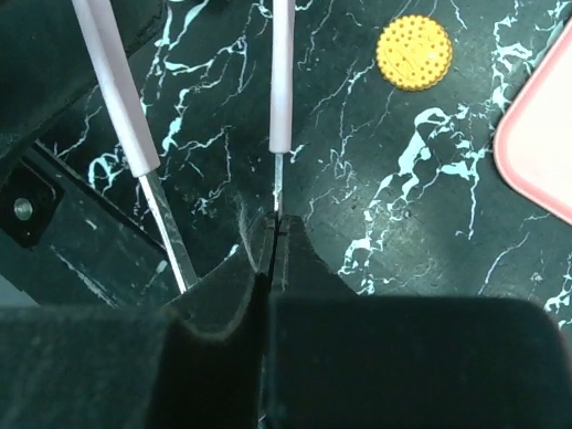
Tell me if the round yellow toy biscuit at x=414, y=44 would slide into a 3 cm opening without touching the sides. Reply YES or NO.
NO
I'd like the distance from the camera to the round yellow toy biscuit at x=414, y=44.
30.9 cm
